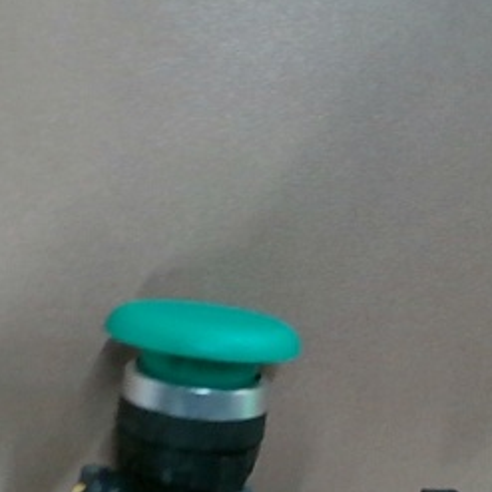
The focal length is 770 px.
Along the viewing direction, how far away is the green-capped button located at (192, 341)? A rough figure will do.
About 14 centimetres from the camera.
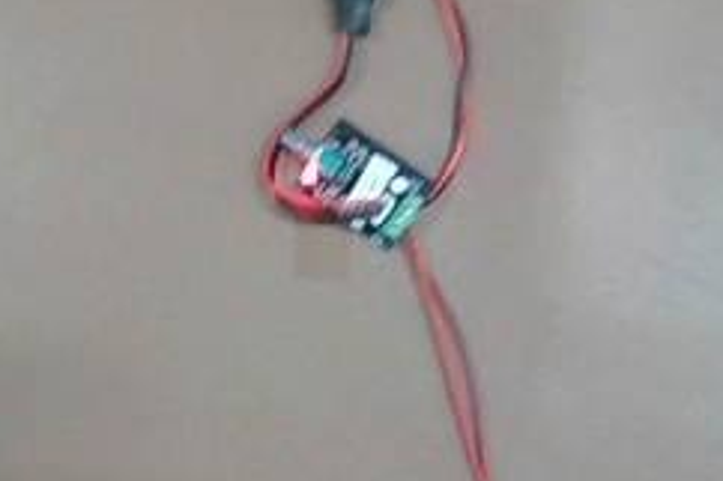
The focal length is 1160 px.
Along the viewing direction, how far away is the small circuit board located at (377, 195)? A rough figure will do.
About 48 centimetres from the camera.
